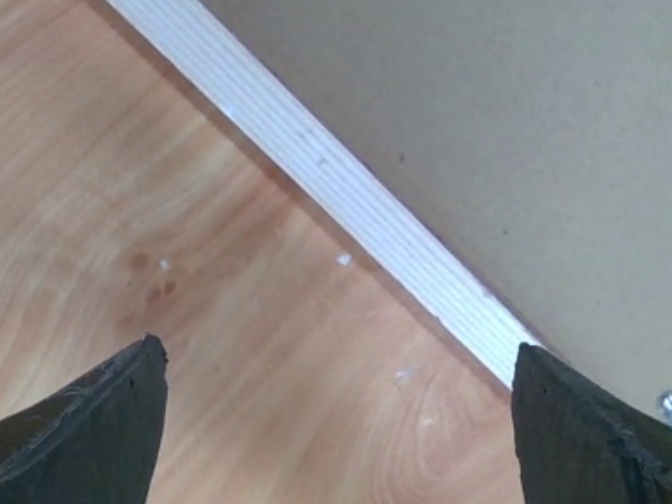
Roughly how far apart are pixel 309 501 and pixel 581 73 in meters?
0.153

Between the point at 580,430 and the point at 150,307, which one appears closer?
the point at 580,430

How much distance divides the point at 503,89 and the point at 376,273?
0.206ft

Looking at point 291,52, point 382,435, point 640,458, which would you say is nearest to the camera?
point 640,458

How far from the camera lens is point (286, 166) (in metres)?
0.213

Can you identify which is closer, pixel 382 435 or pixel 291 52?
pixel 291 52

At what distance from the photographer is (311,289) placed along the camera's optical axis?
225 millimetres

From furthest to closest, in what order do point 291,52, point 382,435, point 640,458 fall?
point 382,435, point 291,52, point 640,458

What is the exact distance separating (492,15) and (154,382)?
13.6 cm

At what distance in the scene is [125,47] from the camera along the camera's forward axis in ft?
0.674

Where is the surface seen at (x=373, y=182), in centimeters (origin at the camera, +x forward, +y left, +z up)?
(21.4, -1.0, 1.9)

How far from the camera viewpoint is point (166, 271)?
22.1cm

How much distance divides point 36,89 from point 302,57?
0.071 m

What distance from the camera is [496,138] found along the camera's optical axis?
0.713 ft

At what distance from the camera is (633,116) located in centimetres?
21.8

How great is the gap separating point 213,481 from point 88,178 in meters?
0.100

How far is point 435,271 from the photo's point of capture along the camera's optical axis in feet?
0.717

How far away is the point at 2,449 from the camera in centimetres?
9.0

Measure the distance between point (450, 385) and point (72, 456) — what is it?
6.20 inches

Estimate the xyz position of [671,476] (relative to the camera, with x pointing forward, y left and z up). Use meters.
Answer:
(0.084, -0.037, -0.025)

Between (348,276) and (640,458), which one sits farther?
(348,276)

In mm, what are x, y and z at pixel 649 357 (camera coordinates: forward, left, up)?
(237, -98, -33)

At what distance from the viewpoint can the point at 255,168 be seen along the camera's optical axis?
0.216 m
